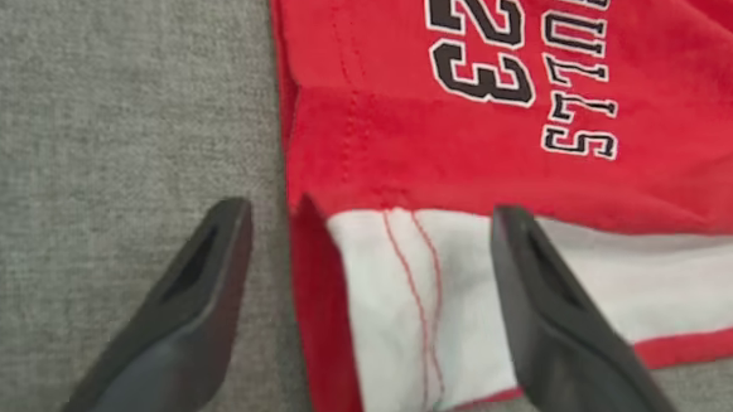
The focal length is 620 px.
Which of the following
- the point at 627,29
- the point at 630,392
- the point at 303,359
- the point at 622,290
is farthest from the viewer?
the point at 627,29

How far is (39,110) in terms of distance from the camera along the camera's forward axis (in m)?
0.102

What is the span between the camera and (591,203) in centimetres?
14.7

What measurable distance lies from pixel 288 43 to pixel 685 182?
113 millimetres

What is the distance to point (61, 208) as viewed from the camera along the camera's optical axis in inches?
3.89

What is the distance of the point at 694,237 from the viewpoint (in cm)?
16.5

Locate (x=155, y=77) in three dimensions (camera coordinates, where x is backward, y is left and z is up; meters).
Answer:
(-0.114, 0.040, 0.024)

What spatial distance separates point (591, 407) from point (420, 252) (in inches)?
1.95

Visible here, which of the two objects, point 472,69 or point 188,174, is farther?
point 472,69

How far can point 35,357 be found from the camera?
0.091m

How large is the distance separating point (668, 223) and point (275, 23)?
0.358ft

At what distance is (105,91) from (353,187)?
50 millimetres

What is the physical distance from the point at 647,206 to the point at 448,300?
0.067 meters

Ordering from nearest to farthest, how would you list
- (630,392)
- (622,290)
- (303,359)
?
(630,392), (303,359), (622,290)

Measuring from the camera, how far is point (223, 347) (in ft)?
0.289

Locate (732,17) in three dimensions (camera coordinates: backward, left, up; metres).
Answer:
(-0.210, -0.125, 0.065)

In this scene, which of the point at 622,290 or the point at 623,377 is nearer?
the point at 623,377

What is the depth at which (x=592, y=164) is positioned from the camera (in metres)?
0.160

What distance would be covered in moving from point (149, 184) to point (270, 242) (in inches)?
0.95

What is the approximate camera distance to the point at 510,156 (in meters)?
0.147

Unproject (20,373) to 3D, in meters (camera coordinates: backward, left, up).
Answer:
(-0.089, 0.051, -0.025)

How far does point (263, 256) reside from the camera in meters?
0.113

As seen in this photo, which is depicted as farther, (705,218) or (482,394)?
(705,218)
